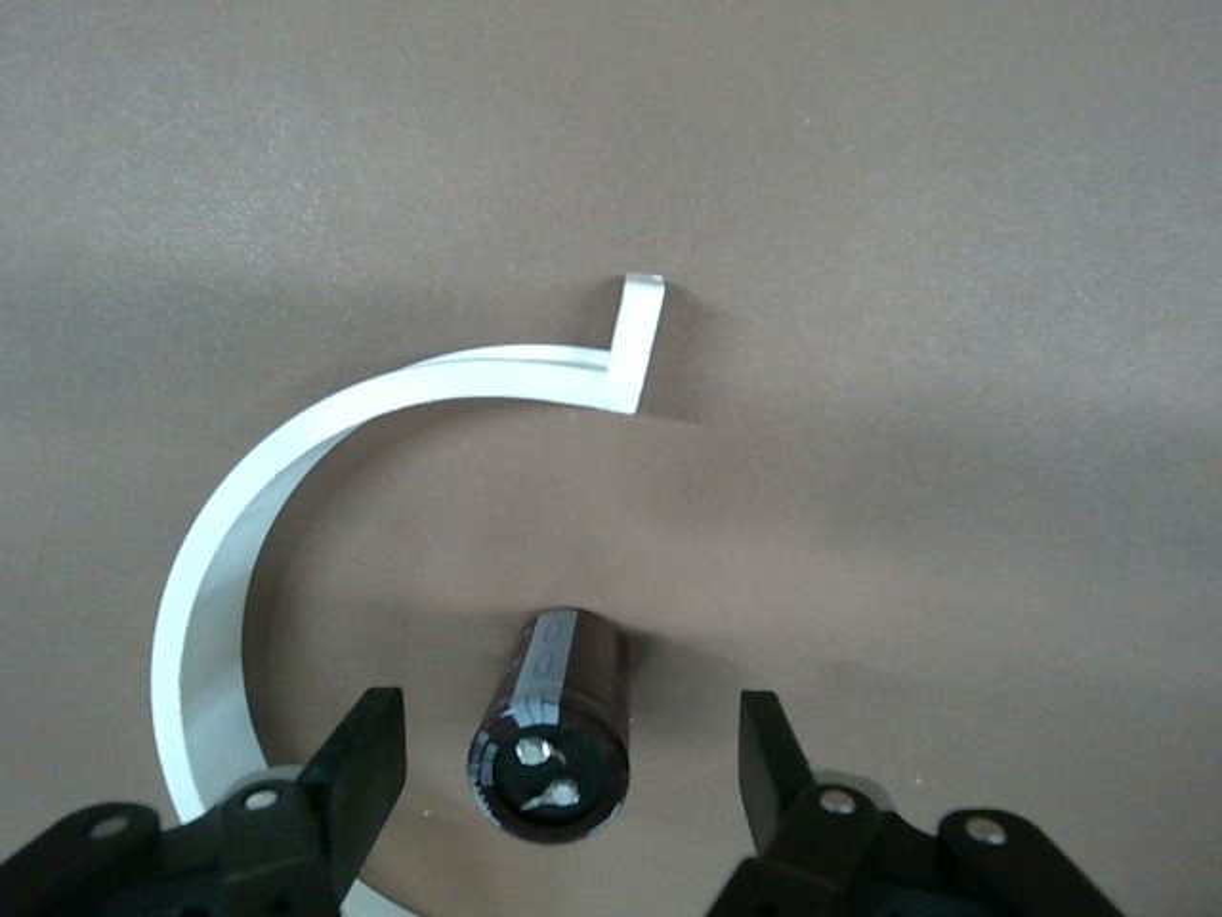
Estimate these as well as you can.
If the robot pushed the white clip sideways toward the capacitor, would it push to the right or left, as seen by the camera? Right.
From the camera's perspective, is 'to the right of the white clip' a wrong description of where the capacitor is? No.
